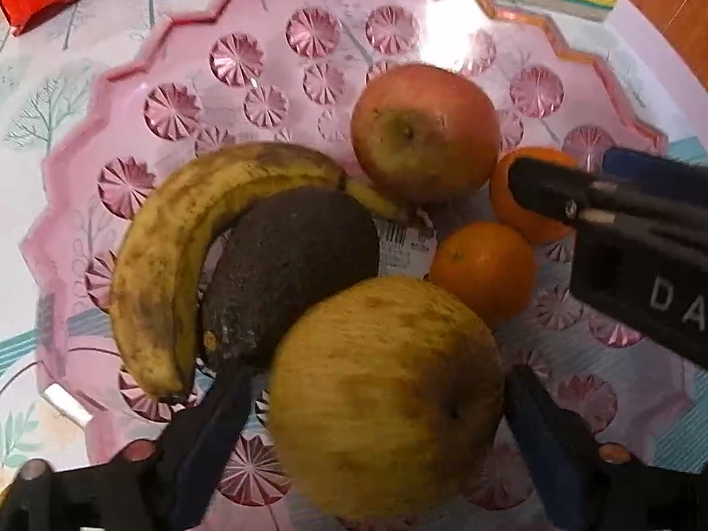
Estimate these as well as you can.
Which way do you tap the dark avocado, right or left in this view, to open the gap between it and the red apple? Left.
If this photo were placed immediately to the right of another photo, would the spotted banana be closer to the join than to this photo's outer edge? Yes.
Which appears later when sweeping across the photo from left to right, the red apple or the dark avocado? The red apple.
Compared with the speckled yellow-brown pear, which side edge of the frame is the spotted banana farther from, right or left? Right.
